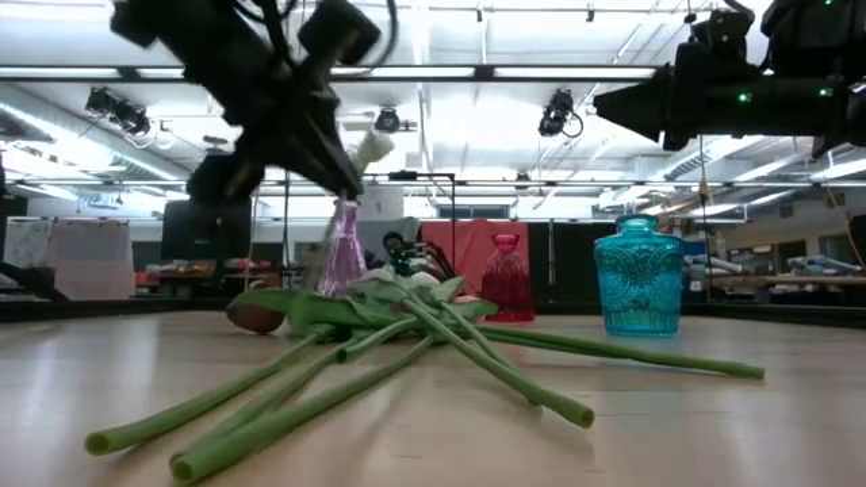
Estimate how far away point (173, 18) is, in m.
0.305
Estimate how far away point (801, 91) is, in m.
0.395
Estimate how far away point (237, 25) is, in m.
0.314
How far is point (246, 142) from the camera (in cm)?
32.6
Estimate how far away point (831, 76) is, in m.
0.392
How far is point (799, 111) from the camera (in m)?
0.398
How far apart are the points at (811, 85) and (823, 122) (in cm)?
3.4
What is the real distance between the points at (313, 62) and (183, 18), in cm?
9.2
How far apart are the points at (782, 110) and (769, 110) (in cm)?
1.0
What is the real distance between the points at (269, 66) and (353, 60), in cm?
6.3
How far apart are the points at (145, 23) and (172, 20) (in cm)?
3.7
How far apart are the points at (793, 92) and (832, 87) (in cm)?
2.8
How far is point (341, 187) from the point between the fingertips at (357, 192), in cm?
1.4
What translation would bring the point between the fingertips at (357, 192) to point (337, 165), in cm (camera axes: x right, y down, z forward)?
-1.2, -1.8, -1.6
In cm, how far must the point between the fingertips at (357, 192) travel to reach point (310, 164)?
4.1
